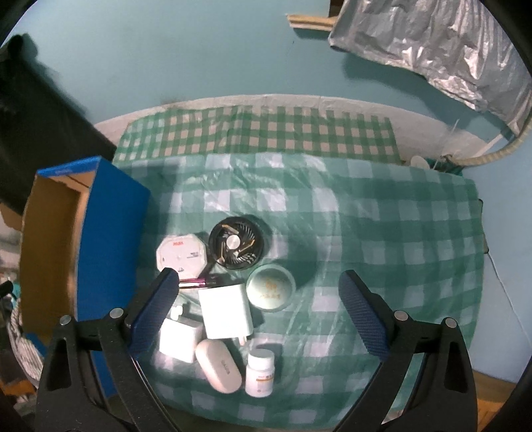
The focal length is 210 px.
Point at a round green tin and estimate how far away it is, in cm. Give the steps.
Location: (271, 287)
Opposite edges: (247, 280), (292, 295)
Span in the image = √((292 − 247)² + (295 − 280)²) = 47 px
True span ≈ 4.1 cm
Depth = focal length × true span / span in the image = 210 × 4.1 / 47 = 18.3 cm
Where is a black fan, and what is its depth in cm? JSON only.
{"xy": [237, 244], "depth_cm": 21.5}
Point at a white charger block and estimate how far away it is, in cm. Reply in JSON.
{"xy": [226, 311], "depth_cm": 19.8}
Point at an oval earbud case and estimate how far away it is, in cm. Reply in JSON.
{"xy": [218, 366], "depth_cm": 17.8}
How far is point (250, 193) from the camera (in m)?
0.26
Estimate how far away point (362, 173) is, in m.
0.25
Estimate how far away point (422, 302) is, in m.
0.19
